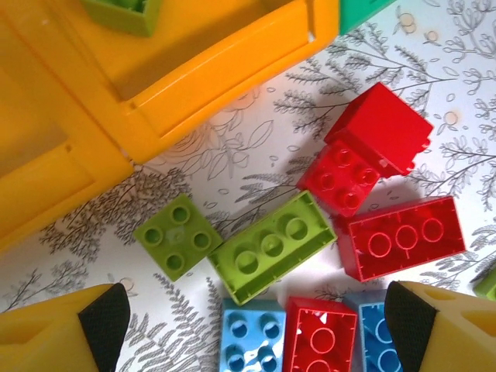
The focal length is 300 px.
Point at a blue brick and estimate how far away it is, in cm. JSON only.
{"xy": [252, 342], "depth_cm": 15.2}
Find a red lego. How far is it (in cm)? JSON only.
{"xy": [383, 242], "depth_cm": 16.1}
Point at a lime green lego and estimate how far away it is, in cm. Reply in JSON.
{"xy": [266, 251], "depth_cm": 16.3}
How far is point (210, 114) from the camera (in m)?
0.142
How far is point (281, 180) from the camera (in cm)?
17.5
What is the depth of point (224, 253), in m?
0.160
